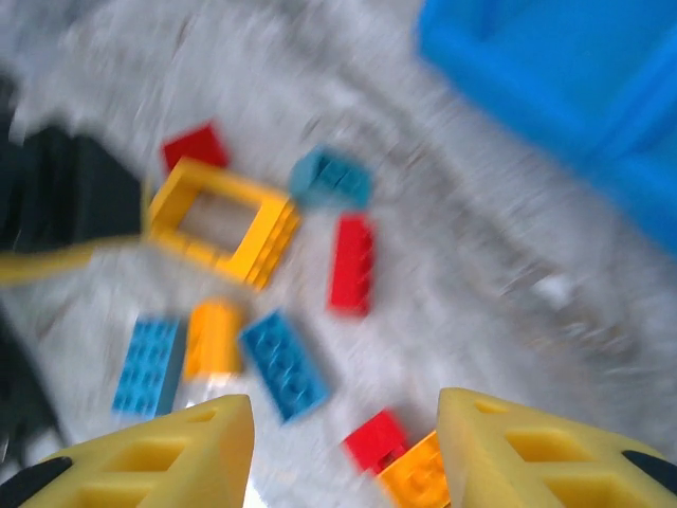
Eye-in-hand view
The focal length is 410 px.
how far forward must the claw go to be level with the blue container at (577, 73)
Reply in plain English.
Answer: Estimated 10.9 in.
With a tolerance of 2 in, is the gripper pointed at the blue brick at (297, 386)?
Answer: Nope
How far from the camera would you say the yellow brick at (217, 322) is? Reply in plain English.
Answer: Roughly 10.2 in from the viewpoint.
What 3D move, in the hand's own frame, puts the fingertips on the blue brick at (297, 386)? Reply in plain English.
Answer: In gripper coordinates, the offset from the fingertips to the blue brick at (297, 386) is 1.0 in to the left, 4.2 in down and 4.8 in forward.
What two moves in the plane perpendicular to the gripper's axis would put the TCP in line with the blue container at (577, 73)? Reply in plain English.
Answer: It's 7.2 in to the right and 2.5 in up in the gripper's frame.
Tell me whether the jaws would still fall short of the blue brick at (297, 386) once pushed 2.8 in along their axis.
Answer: Yep
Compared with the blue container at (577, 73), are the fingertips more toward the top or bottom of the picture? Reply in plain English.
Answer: The fingertips are closer to the bottom edge than the blue container at (577, 73).
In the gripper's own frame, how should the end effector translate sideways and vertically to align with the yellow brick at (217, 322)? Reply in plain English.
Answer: Aligning the claw with the yellow brick at (217, 322) in the gripper's frame takes 3.0 in to the left and 3.0 in down.
